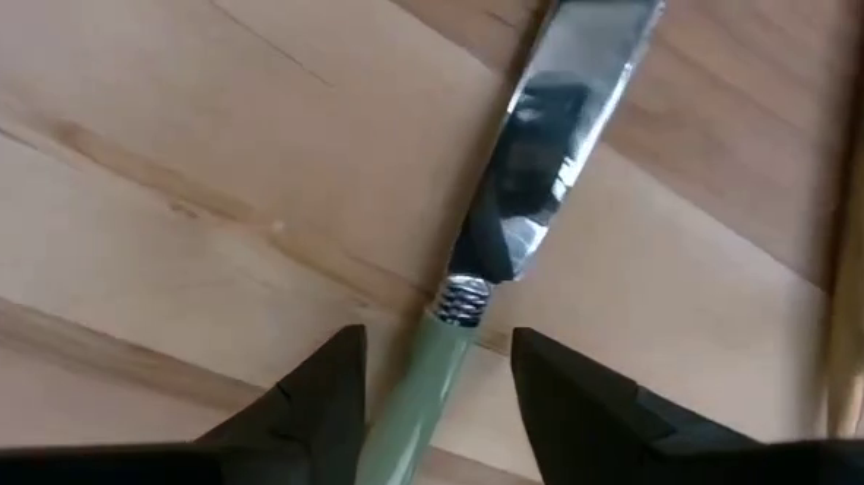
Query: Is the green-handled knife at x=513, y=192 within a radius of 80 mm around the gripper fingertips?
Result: Yes.
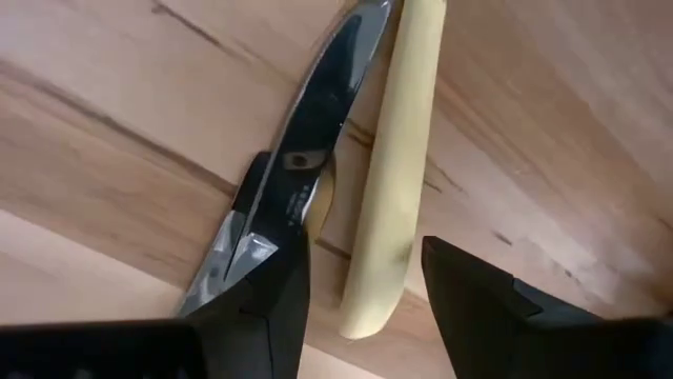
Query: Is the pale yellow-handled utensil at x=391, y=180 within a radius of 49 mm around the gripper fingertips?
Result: Yes.
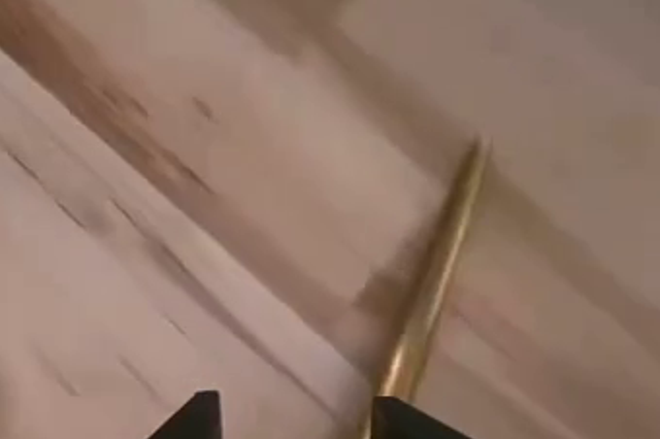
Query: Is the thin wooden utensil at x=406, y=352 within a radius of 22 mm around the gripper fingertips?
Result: No.
